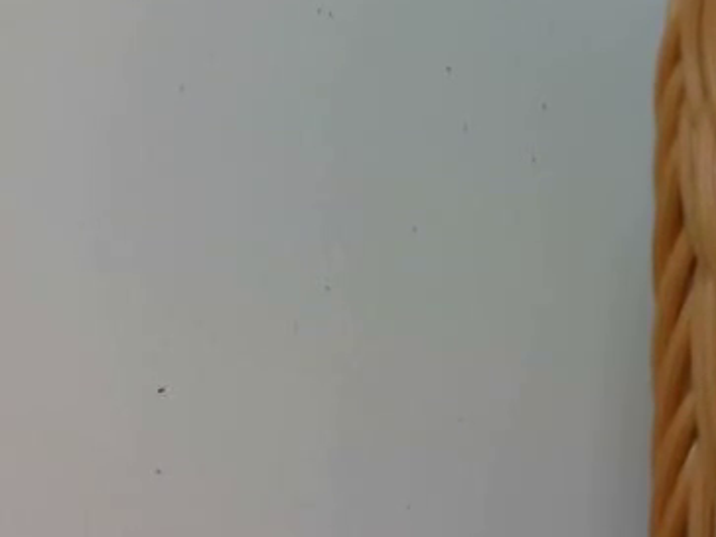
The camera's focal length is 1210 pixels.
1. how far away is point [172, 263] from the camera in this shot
around 236 mm
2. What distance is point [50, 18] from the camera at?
around 234 mm
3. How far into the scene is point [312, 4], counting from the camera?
around 263 mm
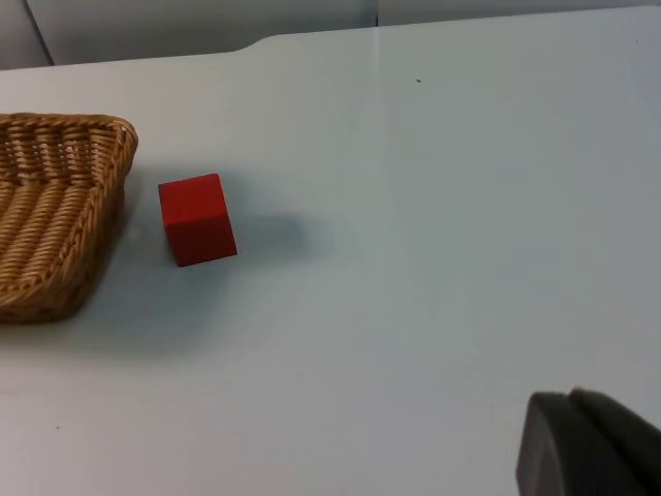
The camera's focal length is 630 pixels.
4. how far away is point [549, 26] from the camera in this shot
around 745 mm
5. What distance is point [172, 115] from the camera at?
around 658 mm
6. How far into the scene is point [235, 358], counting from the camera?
around 447 mm
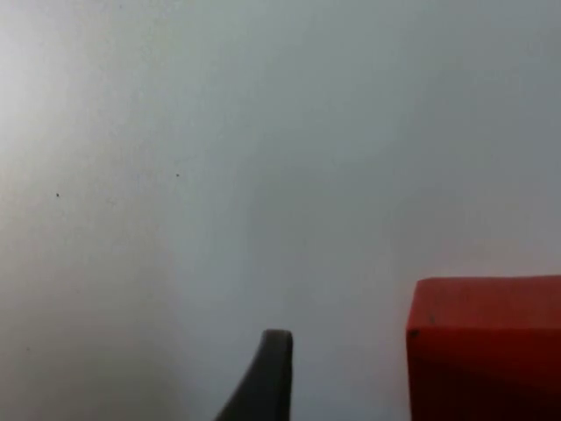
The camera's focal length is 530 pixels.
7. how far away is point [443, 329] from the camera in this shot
around 124 mm
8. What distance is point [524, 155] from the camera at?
around 157 mm
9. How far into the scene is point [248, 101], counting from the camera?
around 181 mm
